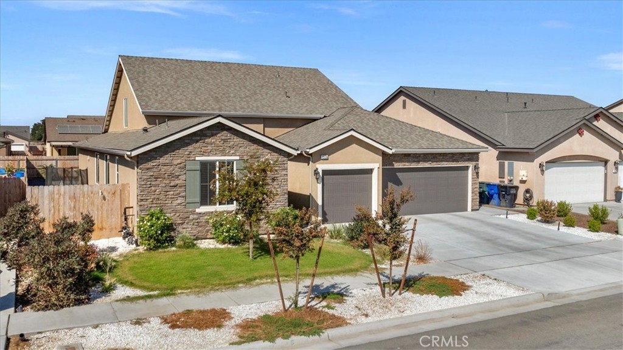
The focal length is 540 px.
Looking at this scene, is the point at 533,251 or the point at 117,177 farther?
the point at 117,177

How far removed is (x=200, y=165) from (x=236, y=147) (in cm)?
139

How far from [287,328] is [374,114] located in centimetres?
1837

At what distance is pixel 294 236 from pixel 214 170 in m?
8.01

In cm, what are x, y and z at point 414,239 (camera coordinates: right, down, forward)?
(345, 216, 1816)

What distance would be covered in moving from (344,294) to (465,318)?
2.59 m

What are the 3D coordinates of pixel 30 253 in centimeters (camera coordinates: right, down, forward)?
(-574, 160, 1108)

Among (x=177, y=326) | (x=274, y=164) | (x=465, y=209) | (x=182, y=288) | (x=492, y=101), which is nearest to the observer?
(x=177, y=326)

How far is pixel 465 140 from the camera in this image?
92.2ft

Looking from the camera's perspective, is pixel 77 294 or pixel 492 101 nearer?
pixel 77 294

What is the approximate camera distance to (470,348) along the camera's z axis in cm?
896

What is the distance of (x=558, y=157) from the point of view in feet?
85.5

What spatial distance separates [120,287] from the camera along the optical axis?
1223 centimetres

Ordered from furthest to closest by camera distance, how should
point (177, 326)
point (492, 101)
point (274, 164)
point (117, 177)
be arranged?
1. point (492, 101)
2. point (117, 177)
3. point (274, 164)
4. point (177, 326)

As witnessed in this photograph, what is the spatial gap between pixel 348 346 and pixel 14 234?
10.3m

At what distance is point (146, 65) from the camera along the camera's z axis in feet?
88.0

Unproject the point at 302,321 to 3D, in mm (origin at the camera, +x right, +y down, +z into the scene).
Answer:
(-161, 2671, 9875)

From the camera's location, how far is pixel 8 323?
31.9ft

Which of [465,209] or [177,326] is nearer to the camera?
[177,326]

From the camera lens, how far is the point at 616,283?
1319cm

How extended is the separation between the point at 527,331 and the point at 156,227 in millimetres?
10691

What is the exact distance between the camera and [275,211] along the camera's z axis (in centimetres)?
1856

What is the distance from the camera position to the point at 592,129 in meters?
26.8
